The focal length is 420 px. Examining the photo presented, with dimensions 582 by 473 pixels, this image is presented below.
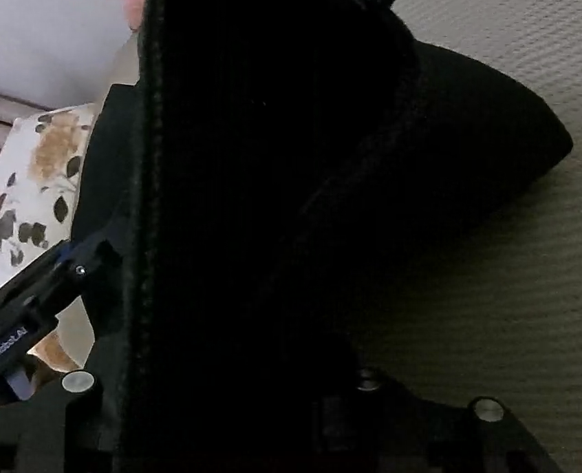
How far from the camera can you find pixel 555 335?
104 mm

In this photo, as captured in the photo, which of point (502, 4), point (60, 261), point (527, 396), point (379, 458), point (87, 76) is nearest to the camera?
point (379, 458)

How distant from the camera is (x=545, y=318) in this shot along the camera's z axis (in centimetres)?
10.7

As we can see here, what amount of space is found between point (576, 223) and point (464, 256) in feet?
0.13

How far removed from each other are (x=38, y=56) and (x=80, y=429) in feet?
3.82

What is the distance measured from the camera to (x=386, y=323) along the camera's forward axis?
0.15 m

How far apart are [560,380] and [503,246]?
0.05 m

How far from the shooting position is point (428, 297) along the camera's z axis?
5.56 inches

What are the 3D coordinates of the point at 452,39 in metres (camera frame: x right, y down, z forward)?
(0.066, -0.074, 0.145)

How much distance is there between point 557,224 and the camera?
0.11m

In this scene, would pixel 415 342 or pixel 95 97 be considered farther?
pixel 95 97

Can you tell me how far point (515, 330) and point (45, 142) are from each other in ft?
3.29

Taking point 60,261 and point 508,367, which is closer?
point 508,367

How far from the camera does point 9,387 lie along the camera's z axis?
0.629 ft

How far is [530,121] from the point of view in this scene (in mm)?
94

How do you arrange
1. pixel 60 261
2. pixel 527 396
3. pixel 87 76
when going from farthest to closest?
pixel 87 76, pixel 60 261, pixel 527 396

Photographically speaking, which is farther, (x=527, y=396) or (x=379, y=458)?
(x=527, y=396)

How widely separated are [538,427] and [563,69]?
0.11 metres

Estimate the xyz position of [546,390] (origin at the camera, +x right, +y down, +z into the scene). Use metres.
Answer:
(0.076, 0.046, 0.102)

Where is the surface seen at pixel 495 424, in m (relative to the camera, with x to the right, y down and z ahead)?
(0.045, 0.041, 0.077)

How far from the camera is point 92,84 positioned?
1059mm

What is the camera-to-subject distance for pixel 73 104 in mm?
1164

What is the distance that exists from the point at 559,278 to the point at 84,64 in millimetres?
1155
